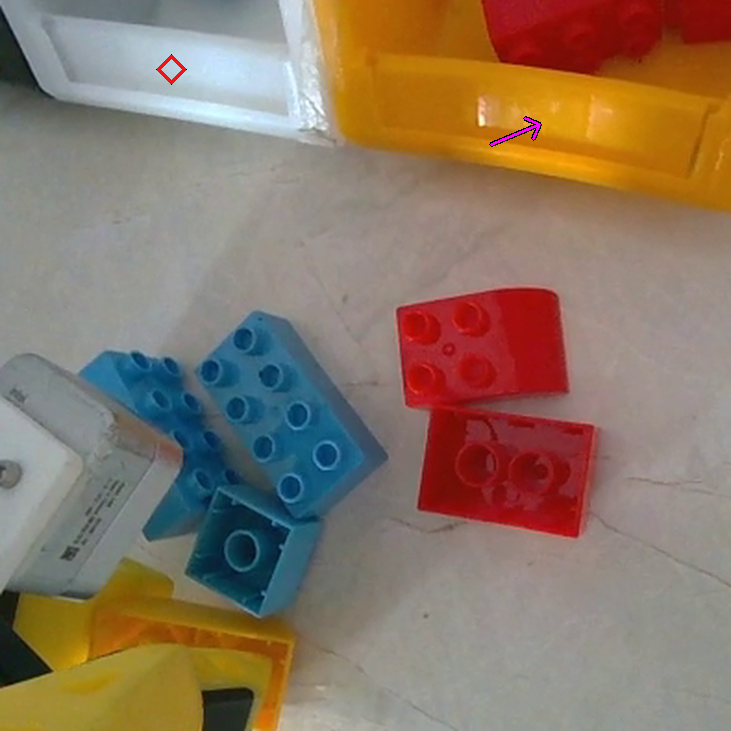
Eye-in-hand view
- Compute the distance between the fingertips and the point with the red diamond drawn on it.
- 22 cm
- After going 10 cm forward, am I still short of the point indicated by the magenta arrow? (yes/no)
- yes
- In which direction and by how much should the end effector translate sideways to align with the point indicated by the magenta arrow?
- right by 2 cm
